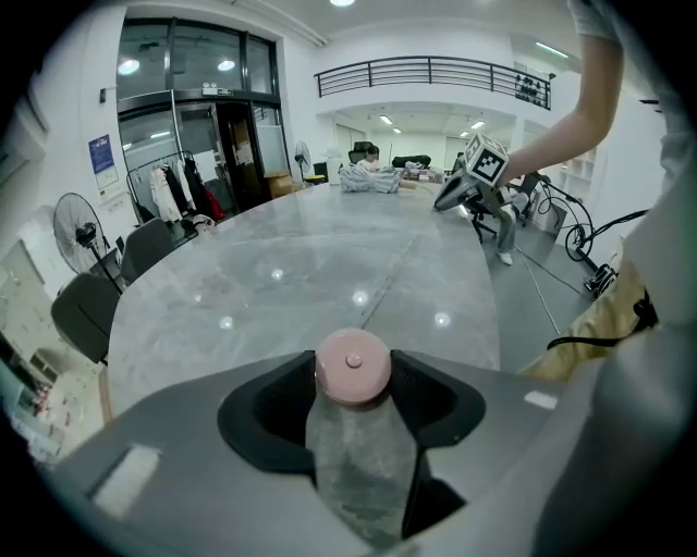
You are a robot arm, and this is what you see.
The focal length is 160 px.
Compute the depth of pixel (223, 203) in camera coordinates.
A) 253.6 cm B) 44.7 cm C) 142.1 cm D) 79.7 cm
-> A
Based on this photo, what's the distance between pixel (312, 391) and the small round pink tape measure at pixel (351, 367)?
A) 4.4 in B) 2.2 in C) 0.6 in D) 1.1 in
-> D
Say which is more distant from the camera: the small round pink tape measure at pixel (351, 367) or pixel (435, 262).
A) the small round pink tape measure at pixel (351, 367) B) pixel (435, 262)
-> B
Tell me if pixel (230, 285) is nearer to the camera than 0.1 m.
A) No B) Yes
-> A
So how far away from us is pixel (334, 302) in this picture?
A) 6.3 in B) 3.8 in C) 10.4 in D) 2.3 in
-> A
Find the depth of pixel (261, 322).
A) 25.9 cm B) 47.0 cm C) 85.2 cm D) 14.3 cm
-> D
